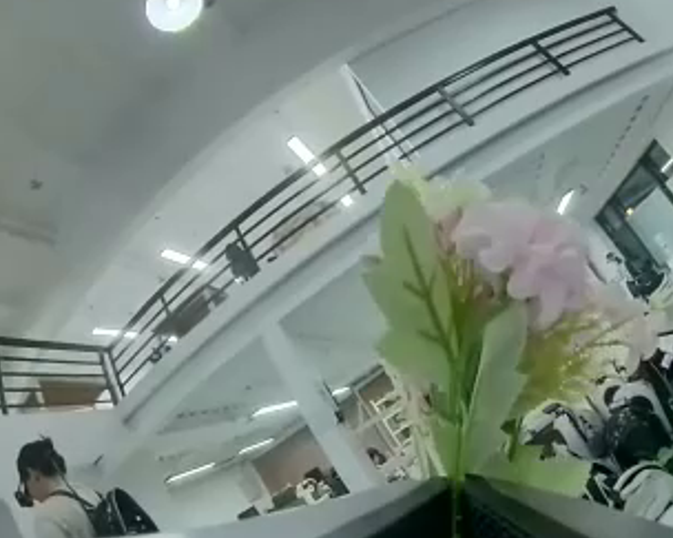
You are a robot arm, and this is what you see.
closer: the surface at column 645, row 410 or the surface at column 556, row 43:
The surface at column 645, row 410
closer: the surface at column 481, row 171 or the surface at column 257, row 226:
The surface at column 481, row 171
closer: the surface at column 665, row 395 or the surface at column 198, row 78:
The surface at column 665, row 395
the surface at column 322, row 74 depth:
406 centimeters
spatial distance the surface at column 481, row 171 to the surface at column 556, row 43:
209 centimeters
